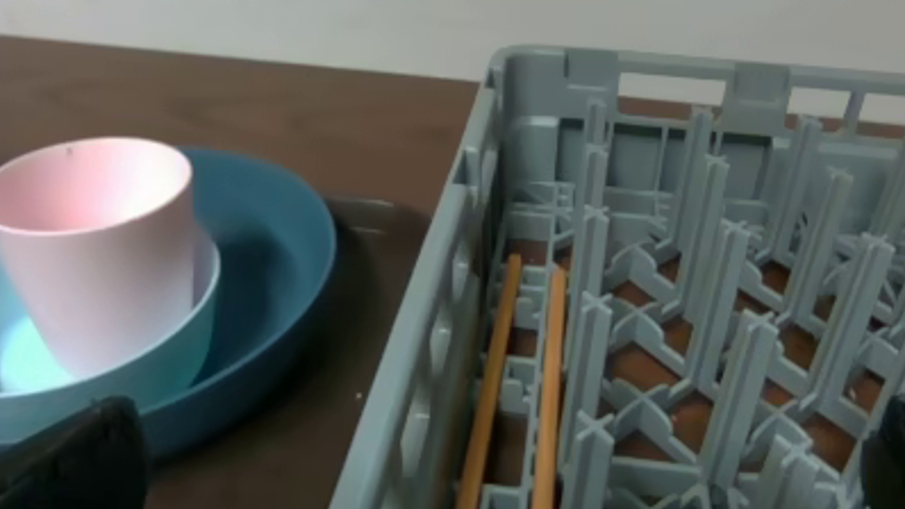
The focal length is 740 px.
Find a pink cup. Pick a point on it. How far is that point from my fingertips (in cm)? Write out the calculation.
Where the fingertips would meet: at (494, 463), depth ≈ 9.5 cm
Pink cup: at (85, 205), depth ≈ 30.9 cm
Forward = object depth - fingertip depth = 30.9 - 9.5 = 21.4 cm
Right of the fingertips ≈ -17.3 cm
Down from the fingertips ≈ -2.9 cm
Distance = sqrt(forward^2 + right^2 + down^2) = sqrt(21.4^2 + (-17.3)^2 + (-2.9)^2) = 27.7 cm
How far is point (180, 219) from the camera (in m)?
0.279
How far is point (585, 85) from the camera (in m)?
0.421
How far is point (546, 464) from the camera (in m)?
0.269
